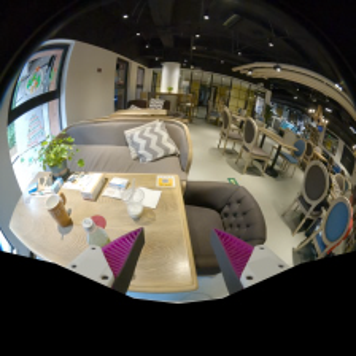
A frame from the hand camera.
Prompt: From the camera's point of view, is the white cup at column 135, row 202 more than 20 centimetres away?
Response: yes

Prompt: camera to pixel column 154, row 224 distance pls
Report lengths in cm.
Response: Approximately 52.8 centimetres.

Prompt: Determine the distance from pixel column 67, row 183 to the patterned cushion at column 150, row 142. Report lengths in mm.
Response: It's about 886 millimetres.

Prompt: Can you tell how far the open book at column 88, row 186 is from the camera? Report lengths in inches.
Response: About 22.6 inches.

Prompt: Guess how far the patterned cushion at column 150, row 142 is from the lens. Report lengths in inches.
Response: 52.4 inches or so.

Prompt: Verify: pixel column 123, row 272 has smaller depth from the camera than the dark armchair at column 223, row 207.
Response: yes

